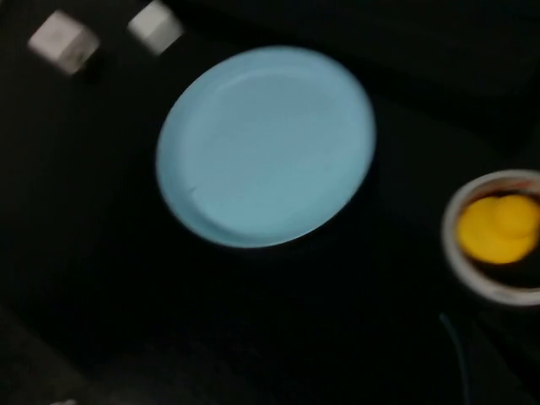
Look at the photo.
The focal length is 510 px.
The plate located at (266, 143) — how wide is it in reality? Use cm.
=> 19
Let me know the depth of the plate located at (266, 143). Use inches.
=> 17
